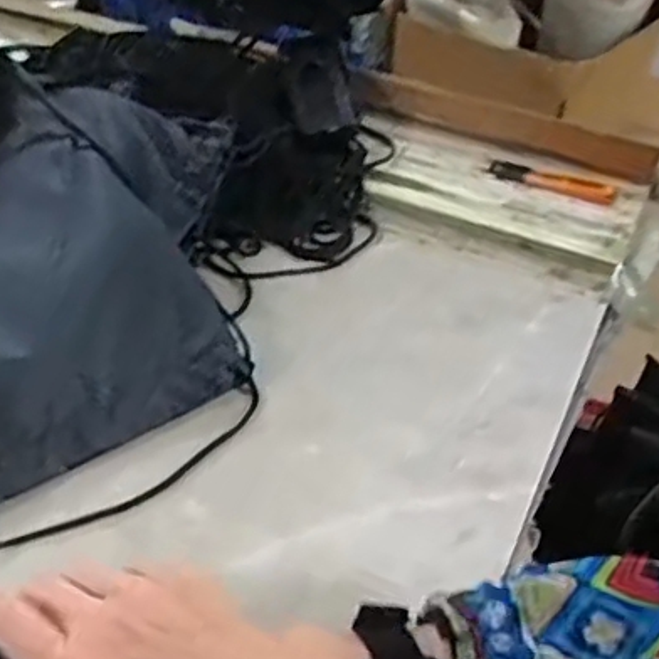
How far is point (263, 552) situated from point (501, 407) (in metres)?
0.178

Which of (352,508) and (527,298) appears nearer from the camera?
(352,508)

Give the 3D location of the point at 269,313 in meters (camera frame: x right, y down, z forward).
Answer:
(-0.038, -0.010, 0.609)

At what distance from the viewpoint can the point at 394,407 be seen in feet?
1.855

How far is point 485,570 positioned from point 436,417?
0.347 feet

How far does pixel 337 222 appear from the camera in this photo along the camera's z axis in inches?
28.11

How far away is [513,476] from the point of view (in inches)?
21.00

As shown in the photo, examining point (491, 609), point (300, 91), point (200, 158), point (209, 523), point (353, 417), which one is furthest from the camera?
point (300, 91)

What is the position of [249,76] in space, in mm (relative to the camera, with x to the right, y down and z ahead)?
(-61, -194, 746)

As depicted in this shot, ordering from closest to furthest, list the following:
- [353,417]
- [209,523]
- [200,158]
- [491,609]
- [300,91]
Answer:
[491,609]
[209,523]
[353,417]
[200,158]
[300,91]

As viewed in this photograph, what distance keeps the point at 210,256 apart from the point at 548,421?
254mm

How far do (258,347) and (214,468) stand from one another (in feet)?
0.288

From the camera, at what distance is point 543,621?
37.6cm

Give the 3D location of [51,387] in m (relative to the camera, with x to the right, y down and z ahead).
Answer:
(-0.155, 0.032, 0.528)

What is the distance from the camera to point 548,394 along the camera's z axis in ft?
1.935

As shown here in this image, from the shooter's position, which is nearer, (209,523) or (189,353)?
(209,523)

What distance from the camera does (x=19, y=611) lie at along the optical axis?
0.371m

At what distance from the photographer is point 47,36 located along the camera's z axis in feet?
2.737

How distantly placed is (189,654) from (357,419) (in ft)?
0.721

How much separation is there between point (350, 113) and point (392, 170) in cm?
5.9

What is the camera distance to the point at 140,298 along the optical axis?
57.4 centimetres

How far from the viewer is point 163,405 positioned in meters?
0.550
